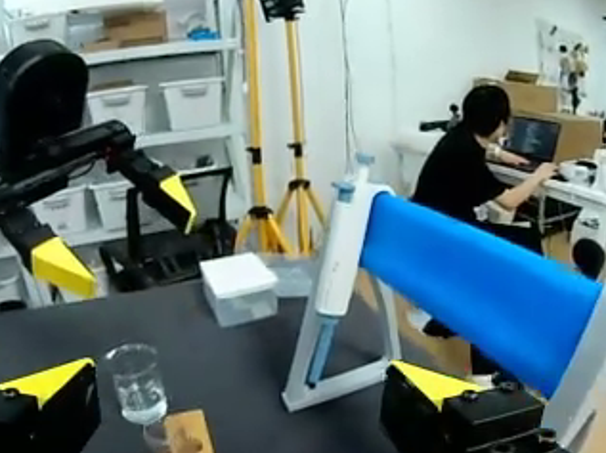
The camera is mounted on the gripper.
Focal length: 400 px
[INFO] range to pixel column 41, row 362 (mm): 502
[INFO] range to pixel column 540, row 64 (mm): 3416
[INFO] range to the slim white pipette at column 331, row 266 (mm): 349
